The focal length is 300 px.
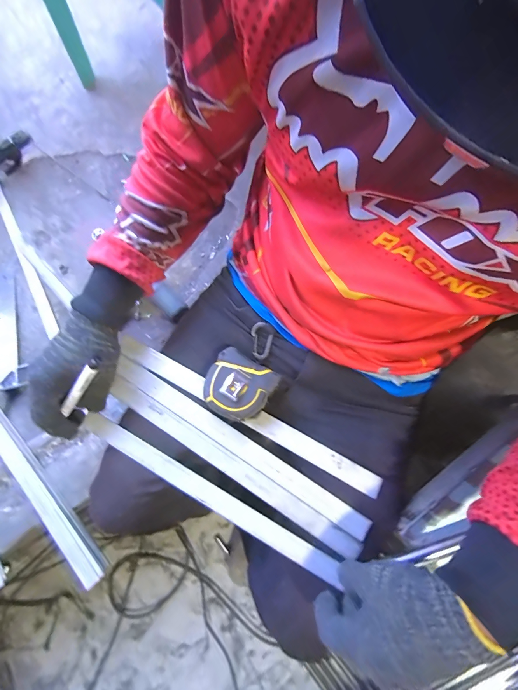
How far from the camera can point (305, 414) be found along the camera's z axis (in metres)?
0.377

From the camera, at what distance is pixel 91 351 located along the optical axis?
13.05 inches

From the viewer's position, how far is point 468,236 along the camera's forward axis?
0.205m

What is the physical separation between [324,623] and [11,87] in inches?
54.03

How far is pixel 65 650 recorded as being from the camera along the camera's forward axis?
76.9cm

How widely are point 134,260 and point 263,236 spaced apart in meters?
0.149

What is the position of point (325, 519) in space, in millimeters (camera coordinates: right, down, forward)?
(77, 203, 344)

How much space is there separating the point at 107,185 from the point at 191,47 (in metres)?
0.663

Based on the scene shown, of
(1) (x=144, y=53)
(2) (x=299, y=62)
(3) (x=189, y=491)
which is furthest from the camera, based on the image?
(1) (x=144, y=53)

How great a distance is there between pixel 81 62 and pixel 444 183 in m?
1.068

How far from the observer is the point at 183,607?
78.3cm

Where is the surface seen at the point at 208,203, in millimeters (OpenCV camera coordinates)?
(-62, -173, 363)

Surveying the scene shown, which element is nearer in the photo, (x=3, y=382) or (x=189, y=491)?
(x=189, y=491)

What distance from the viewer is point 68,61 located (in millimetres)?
890

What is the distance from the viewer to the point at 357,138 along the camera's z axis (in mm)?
199

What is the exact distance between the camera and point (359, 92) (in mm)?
180

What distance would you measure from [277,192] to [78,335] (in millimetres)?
261

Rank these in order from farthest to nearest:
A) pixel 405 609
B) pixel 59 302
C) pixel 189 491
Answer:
pixel 59 302
pixel 189 491
pixel 405 609

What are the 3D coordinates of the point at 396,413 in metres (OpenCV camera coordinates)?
(0.174, 0.087, 0.375)

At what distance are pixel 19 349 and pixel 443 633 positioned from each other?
2.759 ft

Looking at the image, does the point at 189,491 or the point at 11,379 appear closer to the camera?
the point at 189,491

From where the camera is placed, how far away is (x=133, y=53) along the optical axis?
90.6 centimetres

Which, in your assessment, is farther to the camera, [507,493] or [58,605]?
[58,605]
